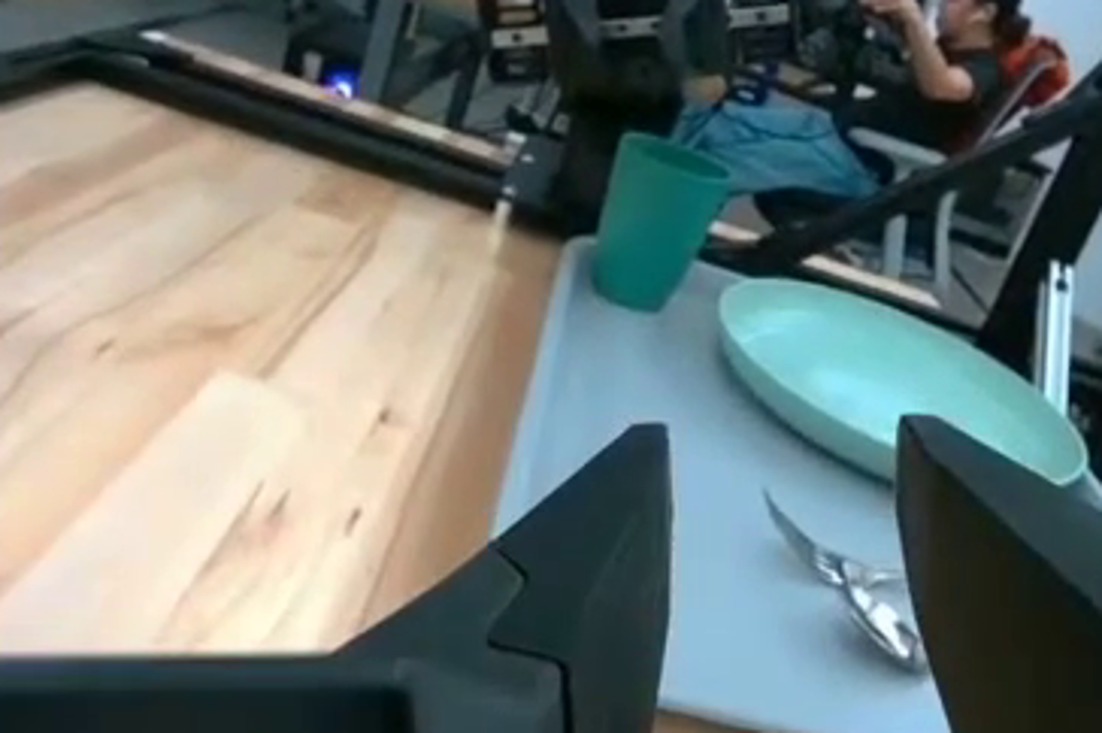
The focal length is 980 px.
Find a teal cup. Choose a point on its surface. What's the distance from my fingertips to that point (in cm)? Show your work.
Where the fingertips would meet: pixel (782, 463), depth: about 11.0 cm
Teal cup: pixel (670, 180), depth: about 61.7 cm
Ahead = object depth - fingertip depth = 61.7 - 11.0 = 50.7 cm
Right of the fingertips: about -2.3 cm
Down from the fingertips: about -8.9 cm
Distance = sqrt(ahead^2 + right^2 + down^2) = sqrt(50.7^2 + (-2.3)^2 + (-8.9)^2) = 51.5 cm
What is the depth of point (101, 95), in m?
0.680
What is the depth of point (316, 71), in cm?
272.5
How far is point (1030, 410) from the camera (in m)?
0.669
